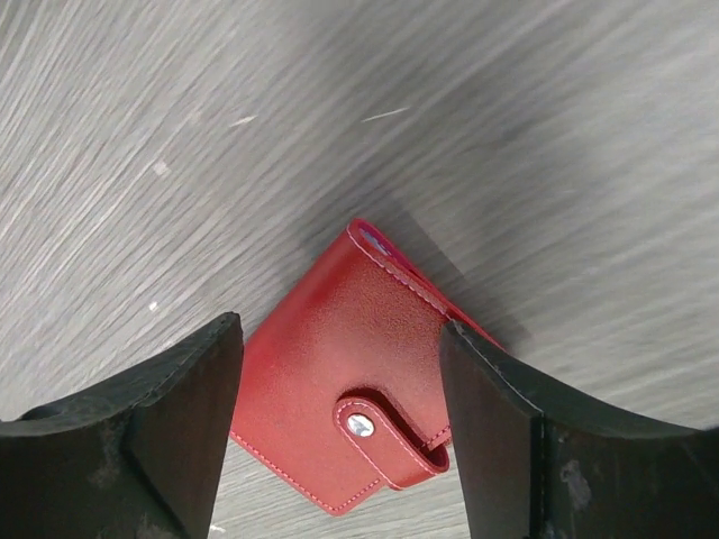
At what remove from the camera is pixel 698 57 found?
0.370ft

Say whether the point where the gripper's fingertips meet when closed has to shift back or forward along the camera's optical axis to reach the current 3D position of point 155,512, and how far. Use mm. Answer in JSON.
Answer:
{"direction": "back", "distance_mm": 68}

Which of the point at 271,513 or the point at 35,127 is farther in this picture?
the point at 271,513

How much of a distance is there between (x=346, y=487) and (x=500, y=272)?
103 mm

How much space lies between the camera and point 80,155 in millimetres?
187

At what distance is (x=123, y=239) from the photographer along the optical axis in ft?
0.648

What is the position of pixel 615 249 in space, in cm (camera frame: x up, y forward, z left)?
(0.5, 13.6, -7.1)

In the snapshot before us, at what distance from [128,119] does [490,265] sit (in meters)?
0.136

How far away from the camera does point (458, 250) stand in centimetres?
15.1

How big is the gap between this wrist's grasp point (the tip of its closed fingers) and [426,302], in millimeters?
27

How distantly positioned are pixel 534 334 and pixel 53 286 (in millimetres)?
213

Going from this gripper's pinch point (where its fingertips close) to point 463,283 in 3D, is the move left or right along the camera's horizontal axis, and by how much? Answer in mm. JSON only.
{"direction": "right", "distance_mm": 39}

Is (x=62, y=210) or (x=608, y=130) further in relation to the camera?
(x=62, y=210)

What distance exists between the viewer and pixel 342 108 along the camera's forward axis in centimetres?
14.5

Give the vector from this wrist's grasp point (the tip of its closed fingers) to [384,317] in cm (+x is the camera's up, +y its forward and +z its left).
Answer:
(0.3, 0.0, -1.4)

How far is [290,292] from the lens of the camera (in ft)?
0.532

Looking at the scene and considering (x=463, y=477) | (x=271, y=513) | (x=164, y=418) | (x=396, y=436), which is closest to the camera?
(x=164, y=418)

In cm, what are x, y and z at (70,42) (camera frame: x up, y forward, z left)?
(8.0, 16.7, 10.2)

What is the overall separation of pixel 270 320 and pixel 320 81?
0.080 meters

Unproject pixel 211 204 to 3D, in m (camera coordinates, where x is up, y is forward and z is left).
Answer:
(0.023, 0.175, 0.054)

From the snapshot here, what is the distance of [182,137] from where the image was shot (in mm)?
168

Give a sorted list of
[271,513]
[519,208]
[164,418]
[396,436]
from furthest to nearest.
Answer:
[271,513]
[396,436]
[519,208]
[164,418]

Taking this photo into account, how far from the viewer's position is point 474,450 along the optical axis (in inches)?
4.24

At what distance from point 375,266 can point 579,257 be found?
0.058 metres

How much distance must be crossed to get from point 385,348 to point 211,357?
6.0cm

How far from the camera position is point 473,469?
0.109 m

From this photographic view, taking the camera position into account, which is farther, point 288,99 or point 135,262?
point 135,262
